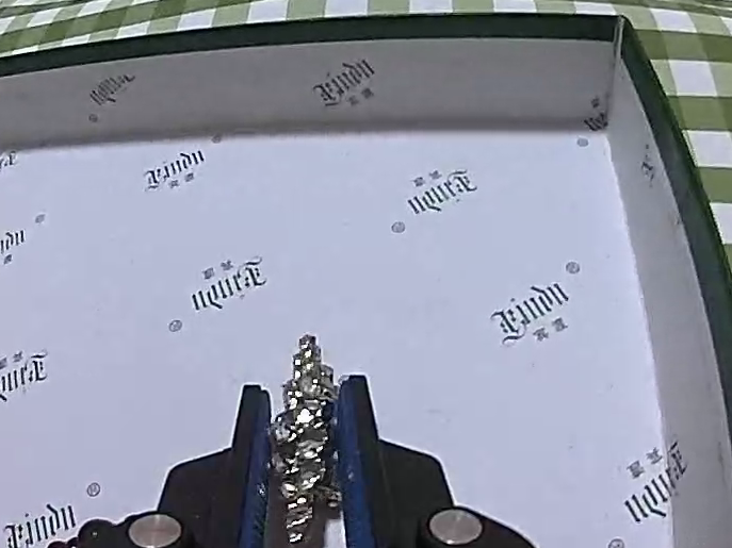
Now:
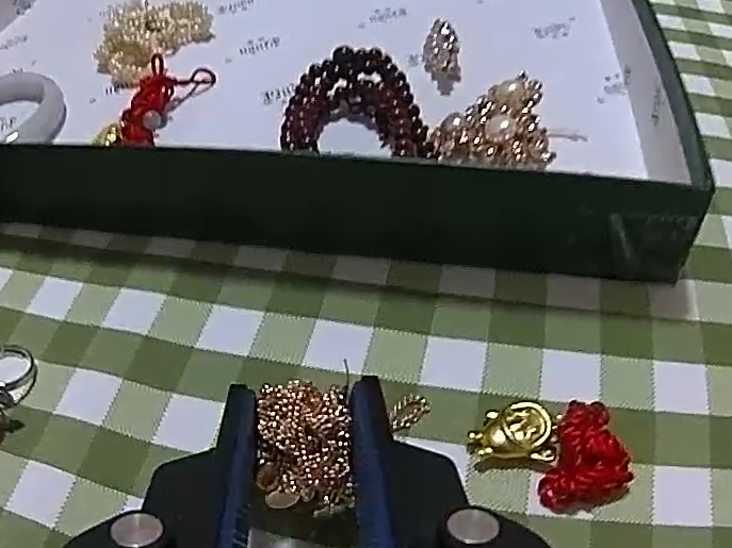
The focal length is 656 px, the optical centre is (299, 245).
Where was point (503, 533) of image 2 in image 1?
on the gripper
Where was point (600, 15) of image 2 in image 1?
[622, 239]
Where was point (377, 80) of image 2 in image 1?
out of view
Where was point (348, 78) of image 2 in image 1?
out of view
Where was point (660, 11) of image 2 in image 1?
[719, 191]
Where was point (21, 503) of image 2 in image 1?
out of view
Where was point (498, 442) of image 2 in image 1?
out of view
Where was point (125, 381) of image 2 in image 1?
out of view
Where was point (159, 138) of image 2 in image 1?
out of view
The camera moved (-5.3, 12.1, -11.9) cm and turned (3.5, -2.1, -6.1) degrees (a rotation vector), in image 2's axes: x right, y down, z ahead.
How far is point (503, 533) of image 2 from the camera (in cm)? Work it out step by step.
In image 1: it moves with the camera, so can't triangulate
Depth ≈ 7.2 cm
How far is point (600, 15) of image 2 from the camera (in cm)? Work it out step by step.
In image 1: (622, 239)
Lens distortion: too large to triangulate
Depth ≈ 26.3 cm
